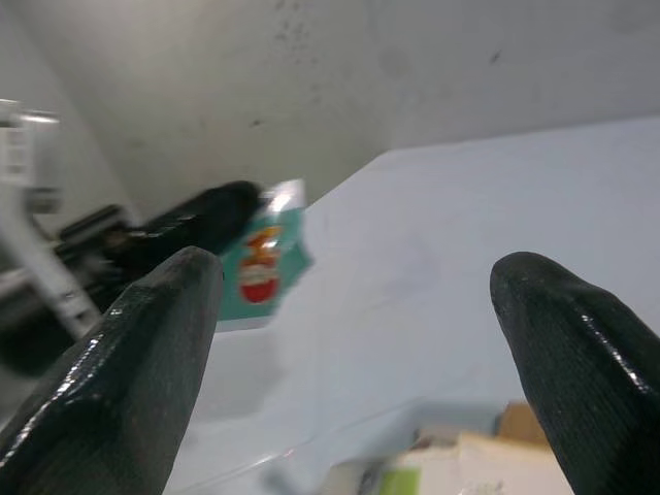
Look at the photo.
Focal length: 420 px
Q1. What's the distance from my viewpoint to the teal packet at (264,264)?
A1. 21.0 cm

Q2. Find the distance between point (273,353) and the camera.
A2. 35.5 cm

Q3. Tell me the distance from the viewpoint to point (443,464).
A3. 18.3 cm

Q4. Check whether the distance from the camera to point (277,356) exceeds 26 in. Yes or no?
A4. No

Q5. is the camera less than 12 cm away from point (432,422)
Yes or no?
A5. No

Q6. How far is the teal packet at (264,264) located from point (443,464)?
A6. 12.3 cm

